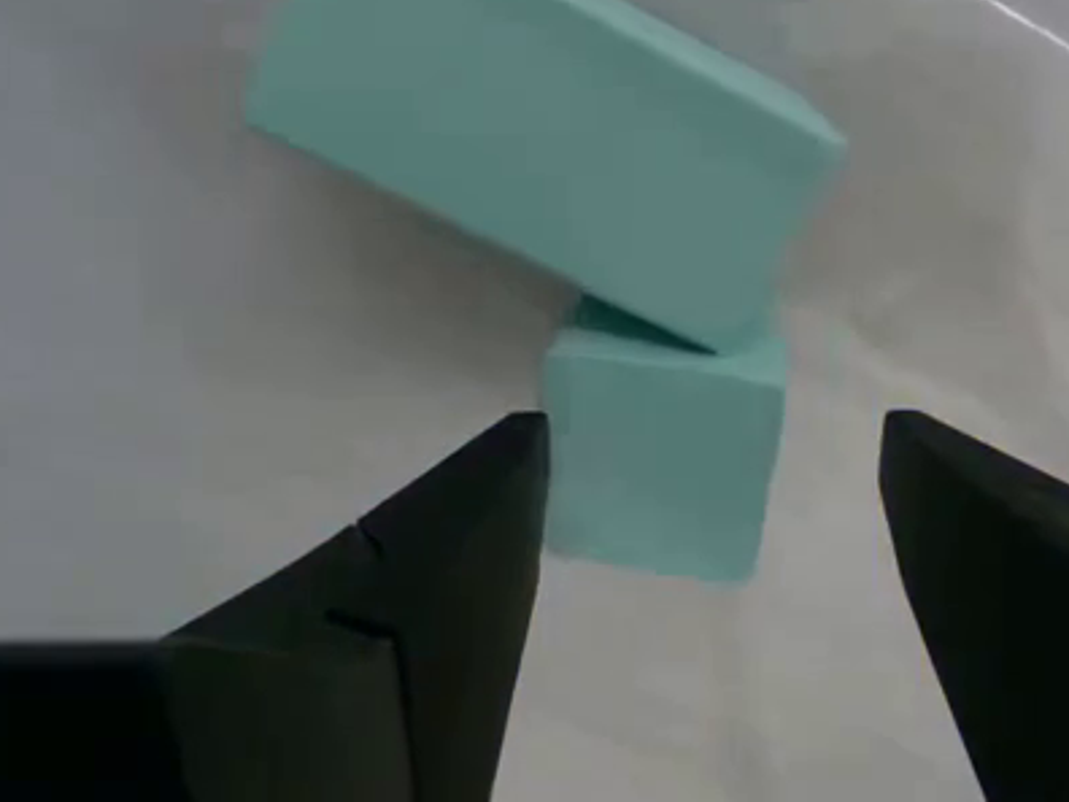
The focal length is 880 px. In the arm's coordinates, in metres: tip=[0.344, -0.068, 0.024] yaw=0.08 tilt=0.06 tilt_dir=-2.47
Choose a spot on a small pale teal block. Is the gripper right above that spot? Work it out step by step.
Small pale teal block: pixel (662, 457)
Where the gripper would land: (732, 451)
Offset right in the image ≈ -0.008 m
Offset up in the image ≈ -0.001 m
Image right, in the arm's axes = (cos(yaw), sin(yaw)) = (cos(0.08), sin(0.08)) = (0.997, 0.080)
Image up, in the arm's axes = (-sin(yaw), cos(yaw)) = (-0.080, 0.997)
Move = offset right · image right + offset up · image up = -0.008 · (0.997, 0.080) + (-0.001) · (-0.080, 0.997) = (-0.008, -0.002) m
Goal = tip + move = (0.344, -0.068) + (-0.008, -0.002) = (0.336, -0.070) m
Distance to move = √((-0.008)² + (-0.002)²) = 0.008 m
Lined up (within 0.02 m)? 0.008 < 0.02, so yes
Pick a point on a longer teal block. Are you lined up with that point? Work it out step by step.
Longer teal block: pixel (535, 101)
Where the gripper would land: (732, 451)
Offset right in the image ≈ -0.023 m
Offset up in the image ≈ 0.043 m
Image right, in the arm's axes = (cos(yaw), sin(yaw)) = (cos(0.08), sin(0.08)) = (0.997, 0.080)
Image up, in the arm's axes = (-sin(yaw), cos(yaw)) = (-0.080, 0.997)
Move = offset right · image right + offset up · image up = -0.023 · (0.997, 0.080) + 0.043 · (-0.080, 0.997) = (-0.026, 0.041) m
Goal = tip + move = (0.344, -0.068) + (-0.026, 0.041) = (0.318, -0.027) m
Distance to move = √((-0.026)² + 0.041²) = 0.049 m
Lined up (within 0.02 m)? 0.049 ≥ 0.02, so no
